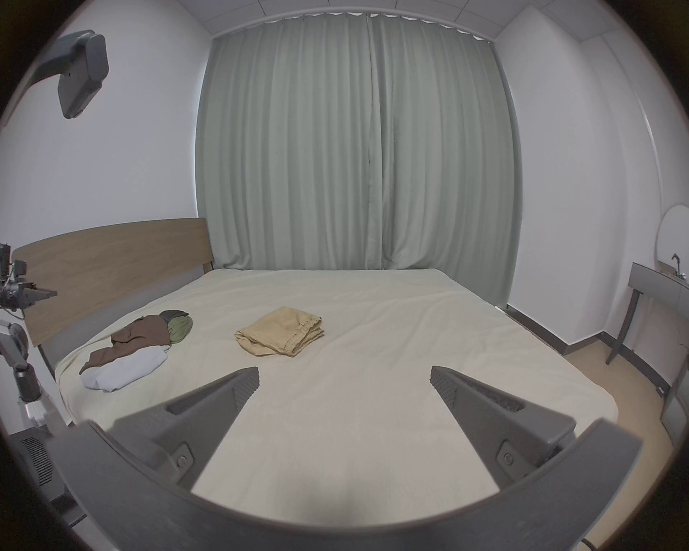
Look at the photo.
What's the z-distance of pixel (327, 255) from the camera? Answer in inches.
Looks like 58.1 in.
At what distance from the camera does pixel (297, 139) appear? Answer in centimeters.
It's about 118.2 cm away.
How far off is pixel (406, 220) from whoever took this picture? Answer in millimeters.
Roughly 1345 mm.
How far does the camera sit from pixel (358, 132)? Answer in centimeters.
118.6 cm.
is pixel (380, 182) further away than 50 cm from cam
yes
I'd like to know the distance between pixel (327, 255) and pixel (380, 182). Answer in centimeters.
I get 68.9 cm.
